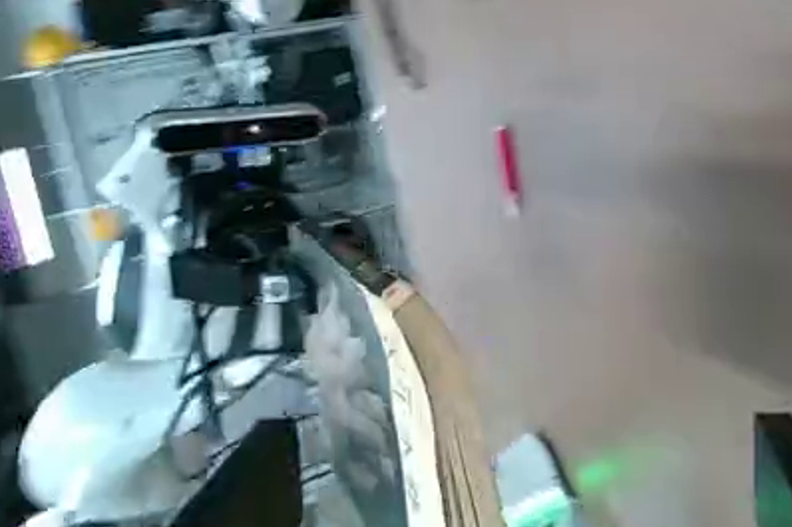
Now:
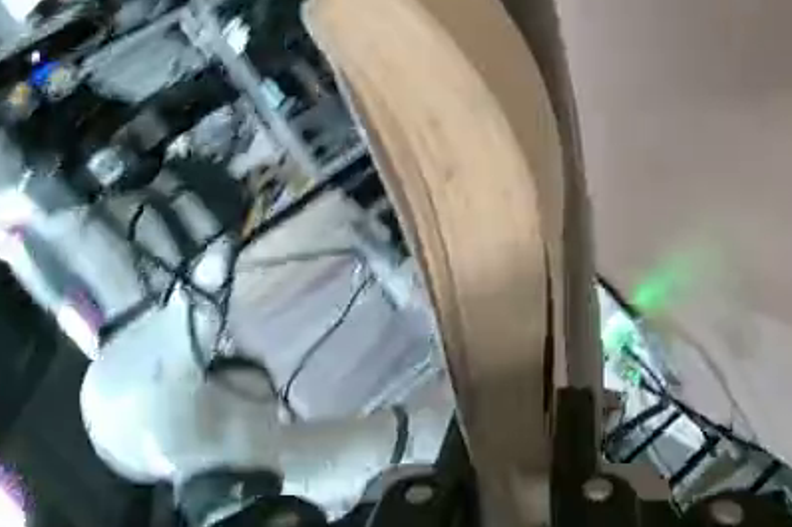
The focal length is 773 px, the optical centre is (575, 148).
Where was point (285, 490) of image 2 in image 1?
out of view
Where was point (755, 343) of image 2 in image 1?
out of view
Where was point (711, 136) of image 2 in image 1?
[725, 355]
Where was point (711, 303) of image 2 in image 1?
[660, 511]
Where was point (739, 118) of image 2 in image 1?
[761, 350]
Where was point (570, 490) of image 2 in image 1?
on the gripper
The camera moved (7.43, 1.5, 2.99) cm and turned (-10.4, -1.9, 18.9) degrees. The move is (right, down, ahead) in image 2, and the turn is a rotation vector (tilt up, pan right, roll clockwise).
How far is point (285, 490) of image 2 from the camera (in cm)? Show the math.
Same point in image 1: out of view, so can't triangulate
Estimated depth ≈ 97.5 cm
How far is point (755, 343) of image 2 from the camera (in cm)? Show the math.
Same point in image 1: out of view, so can't triangulate
Estimated depth ≈ 89.5 cm
